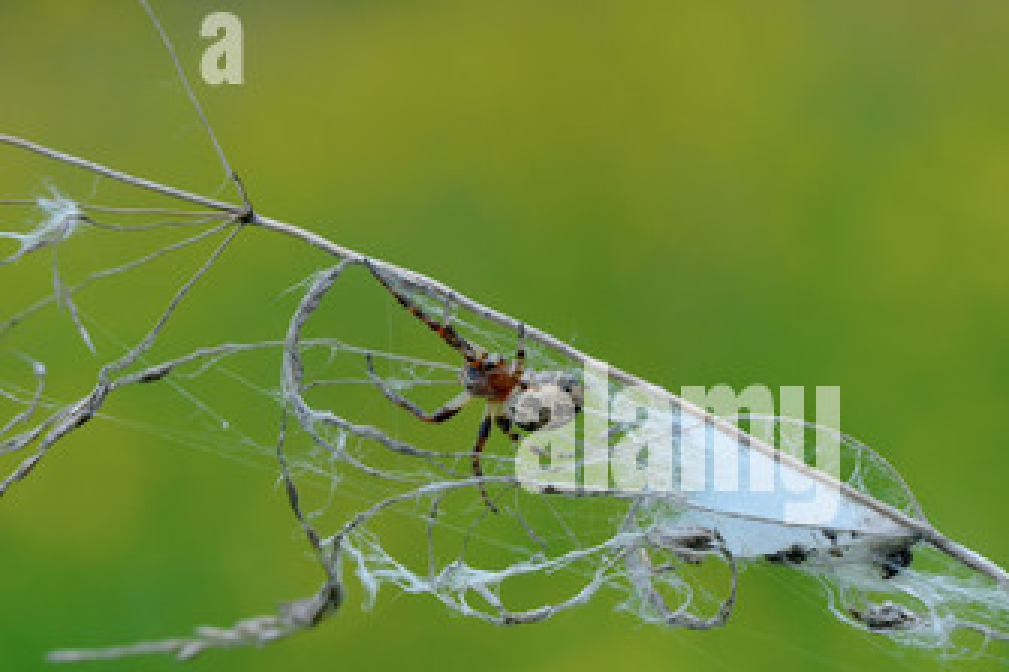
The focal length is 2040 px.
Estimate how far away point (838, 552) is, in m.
0.178
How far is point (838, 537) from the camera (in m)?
0.176
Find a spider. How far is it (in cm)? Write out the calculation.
Pixel: (495, 387)
Endpoints: (368, 357), (567, 420)
Size in pixels = sqrt((567 - 368)^2 + (420 - 357)^2) = 209 px
Actual size ≈ 1.9 cm
Depth = focal length * actual size / size in pixels = 2040 * 1.9 / 209 = 18.5 cm
